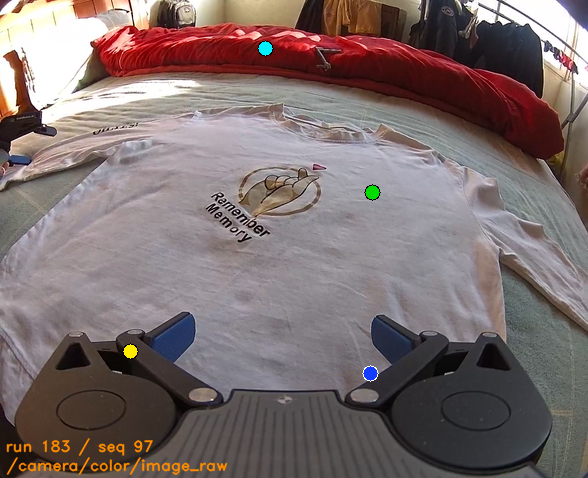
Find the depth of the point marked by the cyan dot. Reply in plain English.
Seen from the camera, the point marked by the cyan dot lies at a depth of 63 cm.
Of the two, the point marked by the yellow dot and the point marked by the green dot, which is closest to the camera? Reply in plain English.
When the point marked by the yellow dot and the point marked by the green dot are compared by distance to the camera, the closer is the point marked by the yellow dot.
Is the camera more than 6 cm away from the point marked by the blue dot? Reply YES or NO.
YES
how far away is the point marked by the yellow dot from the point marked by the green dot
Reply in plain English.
The point marked by the yellow dot lies at a distance from the point marked by the green dot of about 25 cm.
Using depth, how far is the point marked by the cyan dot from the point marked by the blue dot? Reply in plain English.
The straight-line distance between the point marked by the cyan dot and the point marked by the blue dot is 82 cm.
